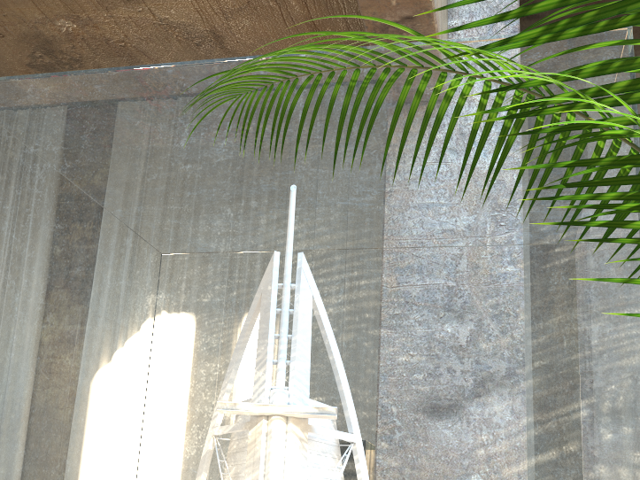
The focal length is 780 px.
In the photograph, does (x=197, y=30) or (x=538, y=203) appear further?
(x=538, y=203)

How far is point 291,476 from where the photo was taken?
34.4 meters

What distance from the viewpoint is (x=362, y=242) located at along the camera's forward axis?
6387 centimetres

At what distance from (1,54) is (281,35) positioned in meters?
1.86

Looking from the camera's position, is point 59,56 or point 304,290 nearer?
point 59,56

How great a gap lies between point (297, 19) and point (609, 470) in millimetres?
48415

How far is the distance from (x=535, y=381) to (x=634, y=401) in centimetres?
1080

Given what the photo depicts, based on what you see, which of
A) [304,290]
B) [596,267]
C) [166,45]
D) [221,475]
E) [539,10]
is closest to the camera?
[539,10]

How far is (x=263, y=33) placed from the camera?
4764mm

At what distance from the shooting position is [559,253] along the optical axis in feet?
201

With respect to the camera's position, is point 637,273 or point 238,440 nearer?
point 238,440

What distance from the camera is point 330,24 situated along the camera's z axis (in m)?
4.65

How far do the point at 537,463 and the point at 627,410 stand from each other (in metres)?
12.4

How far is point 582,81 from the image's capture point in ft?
194

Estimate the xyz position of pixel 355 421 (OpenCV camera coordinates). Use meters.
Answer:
(1.66, 8.47, 35.82)

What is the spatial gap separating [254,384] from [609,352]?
978 inches

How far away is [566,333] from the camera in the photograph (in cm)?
5741

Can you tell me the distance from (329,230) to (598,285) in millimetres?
23705

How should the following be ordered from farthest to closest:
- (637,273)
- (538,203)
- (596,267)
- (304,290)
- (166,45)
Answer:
(538,203) → (637,273) → (596,267) → (304,290) → (166,45)

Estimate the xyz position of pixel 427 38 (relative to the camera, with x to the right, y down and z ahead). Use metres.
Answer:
(0.06, -0.11, 0.42)

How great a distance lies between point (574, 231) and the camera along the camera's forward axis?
5740 cm

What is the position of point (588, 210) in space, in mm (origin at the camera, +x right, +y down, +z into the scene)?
(16438, -1777, 47882)

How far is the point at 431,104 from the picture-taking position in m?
0.53
